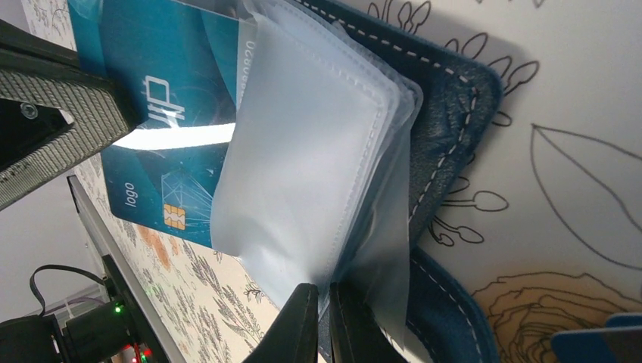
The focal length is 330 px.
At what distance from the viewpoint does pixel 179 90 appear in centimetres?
9.2

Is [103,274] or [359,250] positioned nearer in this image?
[359,250]

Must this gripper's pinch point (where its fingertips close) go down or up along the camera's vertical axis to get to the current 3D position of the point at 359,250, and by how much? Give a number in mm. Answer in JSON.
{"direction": "up", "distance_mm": 17}

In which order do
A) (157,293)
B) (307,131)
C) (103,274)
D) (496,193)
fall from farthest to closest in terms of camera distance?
(103,274) → (157,293) → (307,131) → (496,193)

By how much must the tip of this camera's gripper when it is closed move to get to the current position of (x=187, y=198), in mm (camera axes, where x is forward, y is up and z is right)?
(20, 29, -50)

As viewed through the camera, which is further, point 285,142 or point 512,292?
point 285,142

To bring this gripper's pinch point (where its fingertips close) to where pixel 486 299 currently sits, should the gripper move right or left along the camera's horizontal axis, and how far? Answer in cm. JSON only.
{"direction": "right", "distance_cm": 3.2}

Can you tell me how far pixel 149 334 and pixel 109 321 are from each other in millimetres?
59

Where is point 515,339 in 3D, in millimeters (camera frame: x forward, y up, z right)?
(64, -31, 38)

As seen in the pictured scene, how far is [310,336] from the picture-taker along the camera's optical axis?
6.9 cm

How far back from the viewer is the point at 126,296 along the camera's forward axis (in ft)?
1.309

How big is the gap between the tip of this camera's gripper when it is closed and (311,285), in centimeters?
1.1

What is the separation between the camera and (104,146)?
0.323 ft

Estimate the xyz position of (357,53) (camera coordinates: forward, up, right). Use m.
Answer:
(0.067, 0.027, 0.007)

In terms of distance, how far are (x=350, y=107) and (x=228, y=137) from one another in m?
0.045

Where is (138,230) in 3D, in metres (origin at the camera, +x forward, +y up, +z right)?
(0.288, -0.041, -0.164)

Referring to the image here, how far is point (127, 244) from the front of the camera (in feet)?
1.151

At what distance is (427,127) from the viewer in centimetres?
6.3

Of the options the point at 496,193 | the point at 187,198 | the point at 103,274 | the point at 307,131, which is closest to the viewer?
the point at 496,193

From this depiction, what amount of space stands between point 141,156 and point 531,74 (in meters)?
0.110

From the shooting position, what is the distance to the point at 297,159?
3.33 inches

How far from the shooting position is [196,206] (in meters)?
0.117

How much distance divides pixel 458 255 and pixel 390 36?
1.83 inches

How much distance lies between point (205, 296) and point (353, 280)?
14.6 cm

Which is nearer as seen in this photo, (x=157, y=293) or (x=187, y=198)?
(x=187, y=198)

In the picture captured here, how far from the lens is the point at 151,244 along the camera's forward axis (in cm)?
26.5

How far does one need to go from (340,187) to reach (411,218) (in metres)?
0.018
